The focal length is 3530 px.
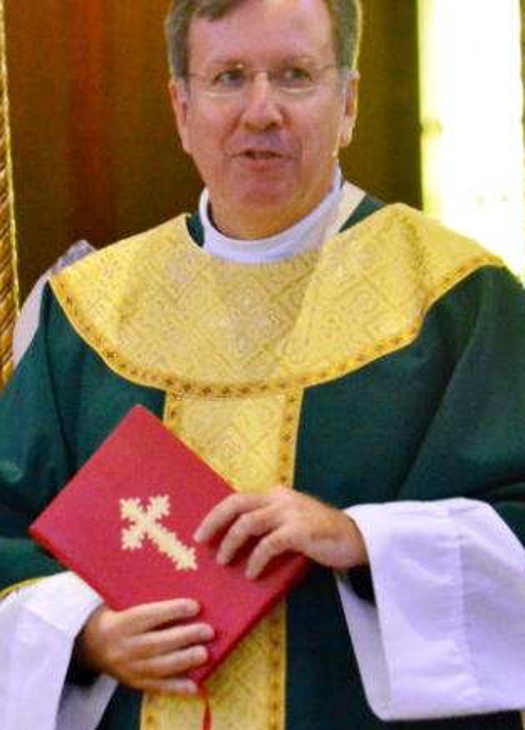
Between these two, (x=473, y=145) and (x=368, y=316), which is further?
(x=473, y=145)

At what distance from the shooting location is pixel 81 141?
10.8 m

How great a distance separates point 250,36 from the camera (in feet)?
14.6

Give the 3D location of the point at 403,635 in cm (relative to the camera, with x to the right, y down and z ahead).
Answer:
(17, 32, 419)

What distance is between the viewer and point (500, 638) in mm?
4247

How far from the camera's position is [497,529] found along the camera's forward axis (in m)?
4.26

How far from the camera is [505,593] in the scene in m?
4.24

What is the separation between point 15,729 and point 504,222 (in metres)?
7.86

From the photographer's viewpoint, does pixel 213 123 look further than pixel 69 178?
No

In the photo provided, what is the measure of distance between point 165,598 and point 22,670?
0.74 feet

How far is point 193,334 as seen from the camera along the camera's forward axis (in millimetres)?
4745

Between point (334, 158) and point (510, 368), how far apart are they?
0.40 meters

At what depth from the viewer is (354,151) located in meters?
11.6

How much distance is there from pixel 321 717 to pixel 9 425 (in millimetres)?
637

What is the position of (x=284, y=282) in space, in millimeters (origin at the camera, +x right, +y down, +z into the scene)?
(29, -110, 4722)

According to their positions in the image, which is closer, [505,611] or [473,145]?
[505,611]

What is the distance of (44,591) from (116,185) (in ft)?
21.5

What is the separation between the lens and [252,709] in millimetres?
4412

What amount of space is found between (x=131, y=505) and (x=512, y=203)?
25.7ft

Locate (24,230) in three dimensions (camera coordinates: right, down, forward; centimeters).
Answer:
(-72, -41, 1071)

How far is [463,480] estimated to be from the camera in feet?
14.2
